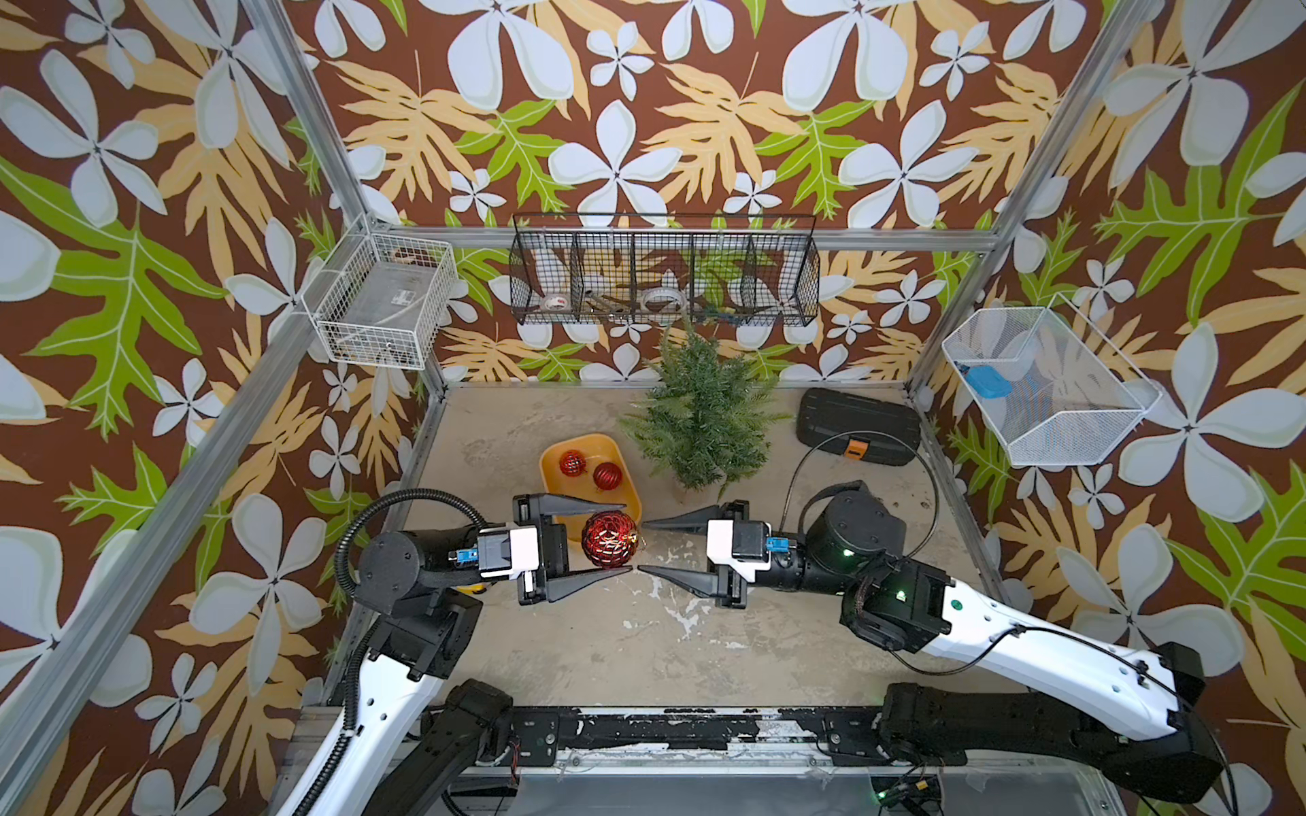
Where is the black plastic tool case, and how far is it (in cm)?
(824, 416), 110.1 cm
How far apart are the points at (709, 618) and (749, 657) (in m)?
0.091
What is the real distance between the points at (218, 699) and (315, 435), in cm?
38.1
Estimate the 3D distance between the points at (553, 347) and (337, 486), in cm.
53.4
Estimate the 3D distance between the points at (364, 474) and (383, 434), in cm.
10.3
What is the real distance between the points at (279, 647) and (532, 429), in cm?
59.5
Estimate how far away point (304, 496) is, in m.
0.790
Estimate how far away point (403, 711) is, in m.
0.444
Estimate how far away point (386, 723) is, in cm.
43.4
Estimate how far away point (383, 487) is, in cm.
104.1
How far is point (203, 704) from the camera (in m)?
0.600
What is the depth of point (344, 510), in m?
0.897
